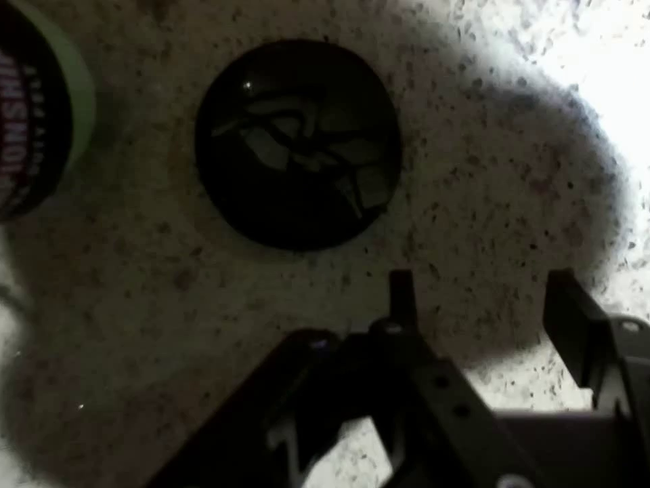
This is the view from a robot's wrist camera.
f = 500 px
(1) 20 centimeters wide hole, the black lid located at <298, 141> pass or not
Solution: yep
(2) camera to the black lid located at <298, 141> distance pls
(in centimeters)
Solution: approximately 17.8 centimeters
